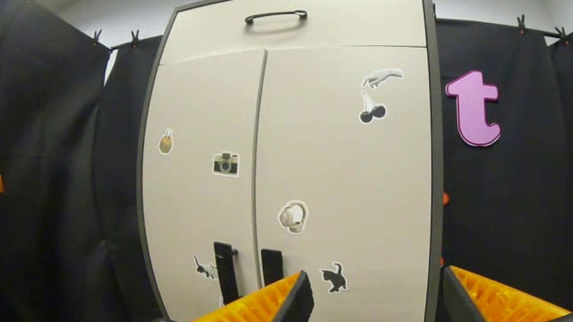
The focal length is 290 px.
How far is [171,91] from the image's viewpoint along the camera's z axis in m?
0.514

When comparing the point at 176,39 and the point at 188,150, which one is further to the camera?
the point at 176,39

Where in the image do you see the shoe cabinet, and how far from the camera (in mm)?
[289, 194], 402 mm

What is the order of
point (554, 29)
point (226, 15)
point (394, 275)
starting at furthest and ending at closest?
point (554, 29), point (226, 15), point (394, 275)

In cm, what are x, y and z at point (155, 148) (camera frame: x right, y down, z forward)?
(-25.9, -2.2, 50.7)

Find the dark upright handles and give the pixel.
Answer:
(226, 268)

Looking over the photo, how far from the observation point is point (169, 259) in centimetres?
48.2

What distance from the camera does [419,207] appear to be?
0.366 m

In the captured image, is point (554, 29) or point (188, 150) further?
point (554, 29)

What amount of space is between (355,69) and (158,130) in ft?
1.263

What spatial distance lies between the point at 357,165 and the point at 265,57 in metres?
0.260

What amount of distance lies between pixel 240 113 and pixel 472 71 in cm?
81.2

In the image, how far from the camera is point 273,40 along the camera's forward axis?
50.6 cm

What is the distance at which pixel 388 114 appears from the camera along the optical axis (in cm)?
38.5

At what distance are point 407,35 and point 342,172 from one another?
0.293 metres

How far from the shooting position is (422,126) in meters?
0.376

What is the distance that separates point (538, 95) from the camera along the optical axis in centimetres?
67.7

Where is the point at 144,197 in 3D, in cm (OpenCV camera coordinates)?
(-28.9, 8.5, 50.8)

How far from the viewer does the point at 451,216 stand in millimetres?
729
